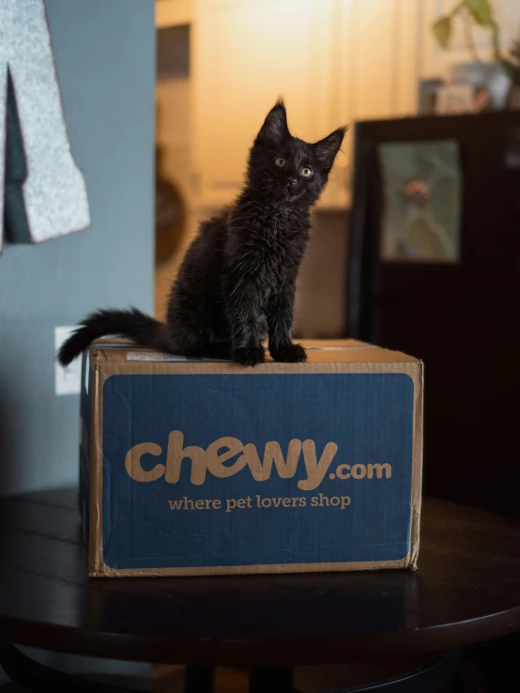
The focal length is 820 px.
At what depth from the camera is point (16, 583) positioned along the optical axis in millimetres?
923

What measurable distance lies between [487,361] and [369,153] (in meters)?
0.81

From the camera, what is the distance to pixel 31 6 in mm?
1312

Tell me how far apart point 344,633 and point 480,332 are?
1.92 metres

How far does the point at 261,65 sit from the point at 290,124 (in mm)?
336

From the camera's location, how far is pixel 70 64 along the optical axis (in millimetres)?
1422

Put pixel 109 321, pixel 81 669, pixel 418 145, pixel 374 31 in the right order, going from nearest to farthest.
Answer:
pixel 109 321
pixel 81 669
pixel 418 145
pixel 374 31

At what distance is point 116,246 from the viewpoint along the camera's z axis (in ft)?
4.98

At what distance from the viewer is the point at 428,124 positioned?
8.77 ft

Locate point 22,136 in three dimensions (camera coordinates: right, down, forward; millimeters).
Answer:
(-389, -343, 1344)

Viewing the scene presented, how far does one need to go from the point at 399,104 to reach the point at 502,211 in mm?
1281

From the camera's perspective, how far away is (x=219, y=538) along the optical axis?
964mm

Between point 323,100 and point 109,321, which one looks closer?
point 109,321

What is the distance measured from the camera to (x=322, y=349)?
1145 mm

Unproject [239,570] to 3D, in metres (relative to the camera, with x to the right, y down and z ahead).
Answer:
(-0.02, 0.26, 0.97)

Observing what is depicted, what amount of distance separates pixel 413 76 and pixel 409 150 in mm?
1029

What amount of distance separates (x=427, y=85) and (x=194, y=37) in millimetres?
1409

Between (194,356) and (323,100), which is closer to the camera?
(194,356)

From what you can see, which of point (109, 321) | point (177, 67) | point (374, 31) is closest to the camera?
point (109, 321)

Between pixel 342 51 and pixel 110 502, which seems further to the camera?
pixel 342 51

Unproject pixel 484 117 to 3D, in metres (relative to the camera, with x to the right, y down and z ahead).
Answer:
(0.70, -0.71, 2.56)

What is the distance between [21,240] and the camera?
1.36 meters

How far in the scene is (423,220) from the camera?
271 cm
